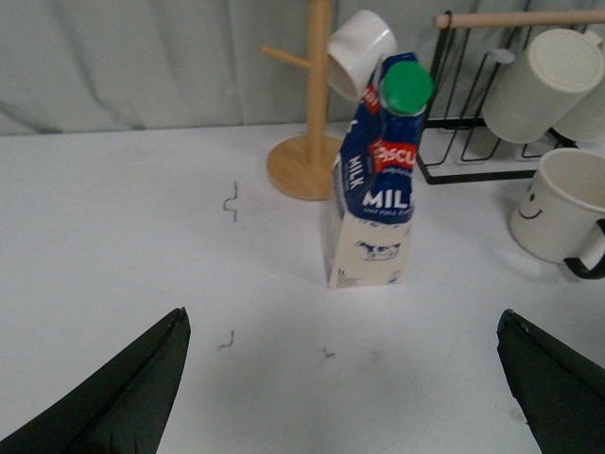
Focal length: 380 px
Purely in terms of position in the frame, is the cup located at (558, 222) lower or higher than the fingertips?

Higher

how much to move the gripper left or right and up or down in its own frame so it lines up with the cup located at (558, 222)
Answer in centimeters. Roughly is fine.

Right 23 centimeters; down 10 centimeters

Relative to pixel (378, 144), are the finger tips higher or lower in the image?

Lower

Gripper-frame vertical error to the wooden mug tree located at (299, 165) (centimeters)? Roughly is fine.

Down 10 centimeters

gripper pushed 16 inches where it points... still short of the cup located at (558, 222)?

No

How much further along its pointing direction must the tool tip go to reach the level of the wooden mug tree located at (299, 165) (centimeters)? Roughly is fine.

Approximately 38 centimeters

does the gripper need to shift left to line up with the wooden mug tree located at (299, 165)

Yes

